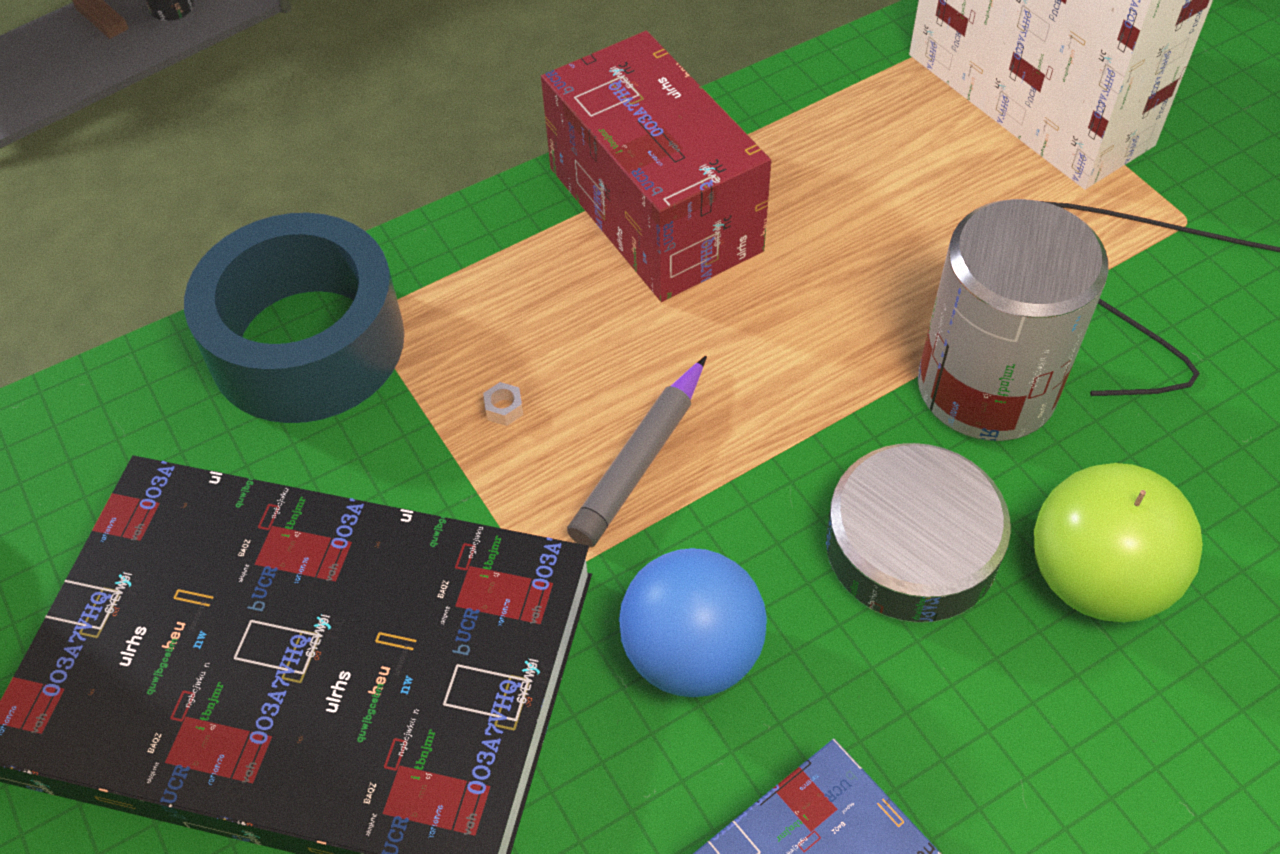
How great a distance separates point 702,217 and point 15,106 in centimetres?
182.8

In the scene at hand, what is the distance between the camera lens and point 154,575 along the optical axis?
640 mm

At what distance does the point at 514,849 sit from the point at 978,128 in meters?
0.518

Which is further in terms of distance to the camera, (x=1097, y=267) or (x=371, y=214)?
(x=371, y=214)

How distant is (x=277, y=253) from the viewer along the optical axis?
74.5 centimetres

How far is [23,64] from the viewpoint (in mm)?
2234

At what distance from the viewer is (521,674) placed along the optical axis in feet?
1.990

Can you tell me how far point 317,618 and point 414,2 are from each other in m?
1.901

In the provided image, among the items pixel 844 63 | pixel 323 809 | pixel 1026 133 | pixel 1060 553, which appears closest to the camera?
pixel 323 809

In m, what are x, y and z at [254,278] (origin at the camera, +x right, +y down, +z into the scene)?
(-0.214, -0.082, 0.748)

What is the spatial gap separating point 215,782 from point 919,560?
0.329m

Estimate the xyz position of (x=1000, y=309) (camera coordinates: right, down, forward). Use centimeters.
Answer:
(16.6, -5.4, 62.1)

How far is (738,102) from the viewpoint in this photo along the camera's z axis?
33.75 inches

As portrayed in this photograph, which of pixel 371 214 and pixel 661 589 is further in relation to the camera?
pixel 371 214

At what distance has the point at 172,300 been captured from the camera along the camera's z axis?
195.4 cm

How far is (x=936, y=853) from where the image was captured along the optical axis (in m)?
0.548

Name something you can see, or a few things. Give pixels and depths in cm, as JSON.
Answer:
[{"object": "marker", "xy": [634, 459], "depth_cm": 68.5}]

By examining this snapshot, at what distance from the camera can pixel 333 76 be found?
2221 mm
